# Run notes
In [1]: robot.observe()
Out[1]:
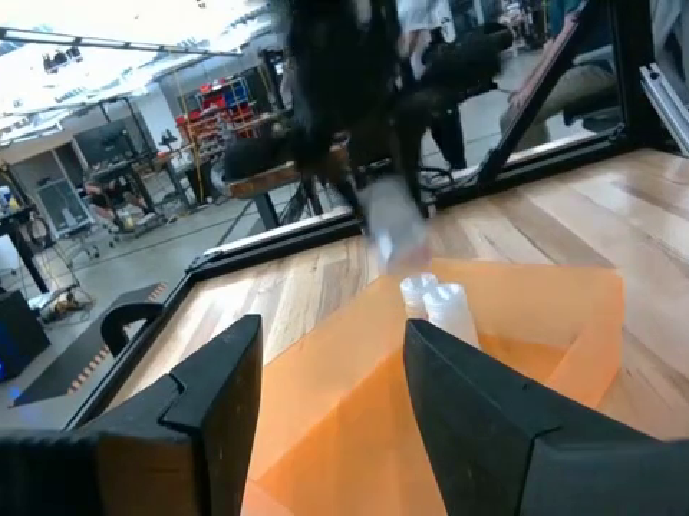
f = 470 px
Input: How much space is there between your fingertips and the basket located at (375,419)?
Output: 284 mm.
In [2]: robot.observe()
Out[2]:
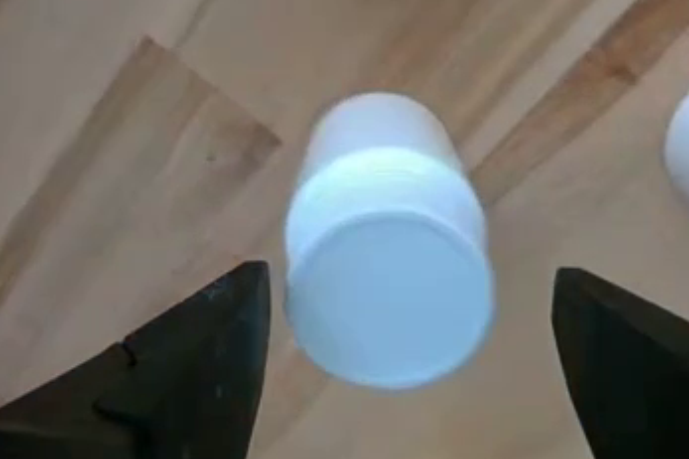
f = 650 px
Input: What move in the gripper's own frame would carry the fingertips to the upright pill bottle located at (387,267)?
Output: Left by 6 mm / up by 11 mm / back by 9 mm.
